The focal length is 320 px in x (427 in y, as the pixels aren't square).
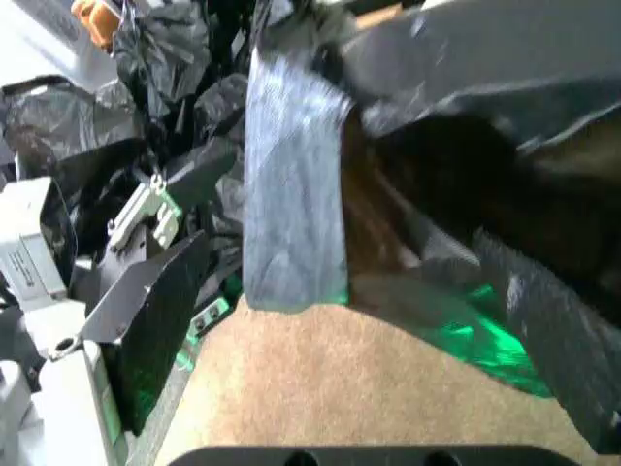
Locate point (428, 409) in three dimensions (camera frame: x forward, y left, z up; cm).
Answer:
(41.4, -16.1, -17.1)

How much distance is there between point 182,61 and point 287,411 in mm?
731

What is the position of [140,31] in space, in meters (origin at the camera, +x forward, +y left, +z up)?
(0.819, 0.439, 0.405)

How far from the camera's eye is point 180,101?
836 mm

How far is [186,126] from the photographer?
0.829m

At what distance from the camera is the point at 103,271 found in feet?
0.721

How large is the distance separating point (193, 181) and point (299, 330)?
36.5 cm

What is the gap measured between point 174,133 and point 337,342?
61.0 cm

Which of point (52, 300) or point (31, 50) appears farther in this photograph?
point (31, 50)

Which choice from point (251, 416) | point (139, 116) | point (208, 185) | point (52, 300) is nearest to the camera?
point (52, 300)

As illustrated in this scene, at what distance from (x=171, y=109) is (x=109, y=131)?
0.168 meters

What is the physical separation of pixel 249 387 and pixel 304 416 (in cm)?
14.5

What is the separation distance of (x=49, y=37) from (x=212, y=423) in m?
1.315

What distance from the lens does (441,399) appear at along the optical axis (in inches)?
16.03

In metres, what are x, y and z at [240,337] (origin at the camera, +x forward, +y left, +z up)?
(0.691, 0.147, -0.165)

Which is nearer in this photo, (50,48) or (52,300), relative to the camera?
(52,300)

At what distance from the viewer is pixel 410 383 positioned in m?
0.439

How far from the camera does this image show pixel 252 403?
0.604m

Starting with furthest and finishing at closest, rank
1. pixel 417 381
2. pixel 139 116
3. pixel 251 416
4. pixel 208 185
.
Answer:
pixel 139 116 → pixel 251 416 → pixel 417 381 → pixel 208 185

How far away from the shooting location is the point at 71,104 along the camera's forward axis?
71.4 cm

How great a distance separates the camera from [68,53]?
1.272 metres

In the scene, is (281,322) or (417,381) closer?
(417,381)

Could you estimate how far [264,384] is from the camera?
1.963 ft
